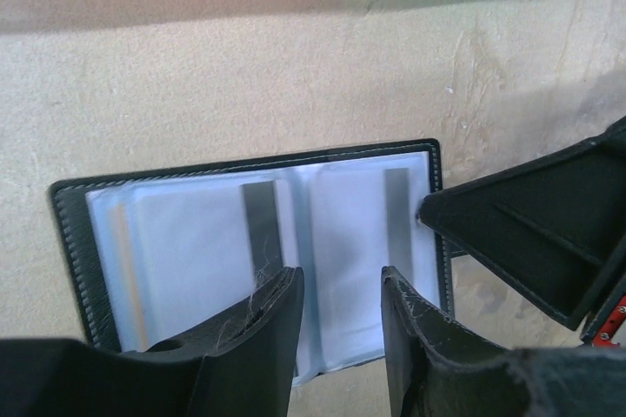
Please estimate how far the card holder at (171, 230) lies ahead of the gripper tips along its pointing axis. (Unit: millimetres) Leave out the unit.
10
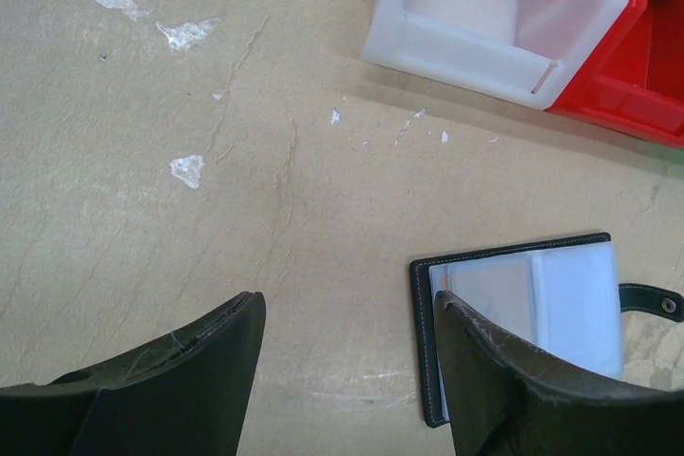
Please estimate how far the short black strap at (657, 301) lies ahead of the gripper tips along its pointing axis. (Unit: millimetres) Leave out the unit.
76
